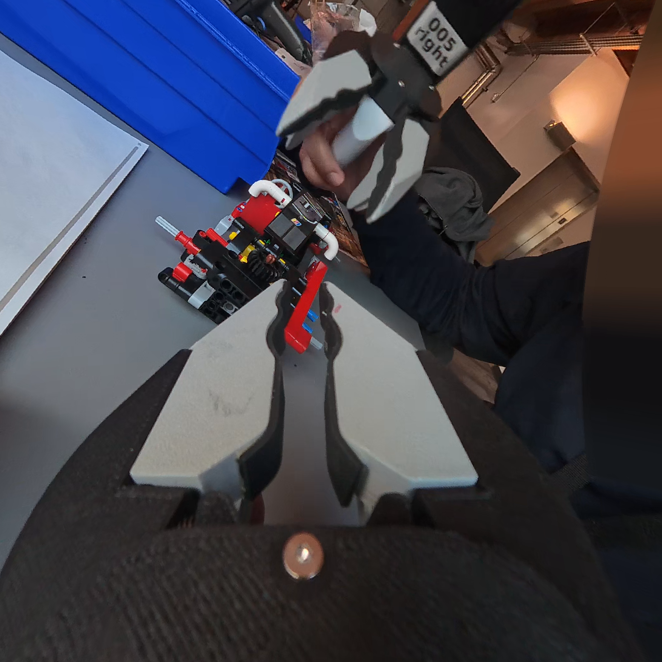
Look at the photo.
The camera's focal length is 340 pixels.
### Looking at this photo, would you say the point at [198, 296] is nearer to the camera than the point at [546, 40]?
yes

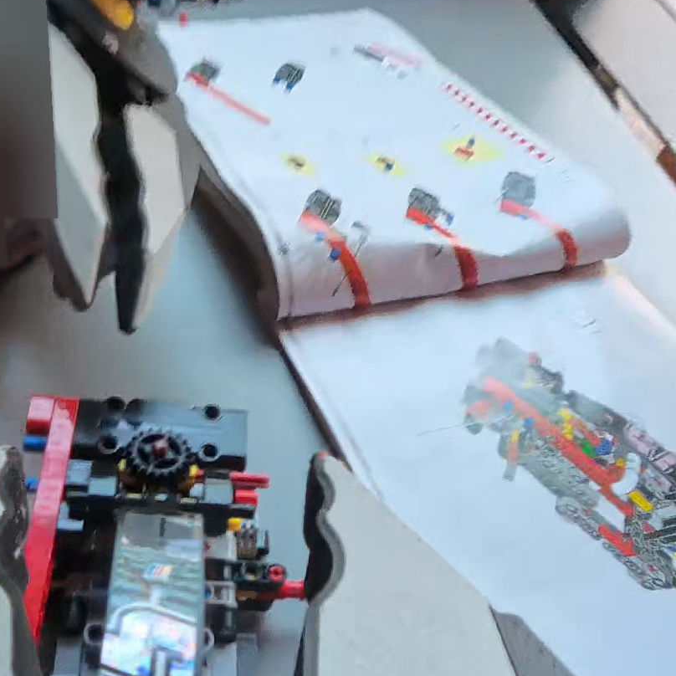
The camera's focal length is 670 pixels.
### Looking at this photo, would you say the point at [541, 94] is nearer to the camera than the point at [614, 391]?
no

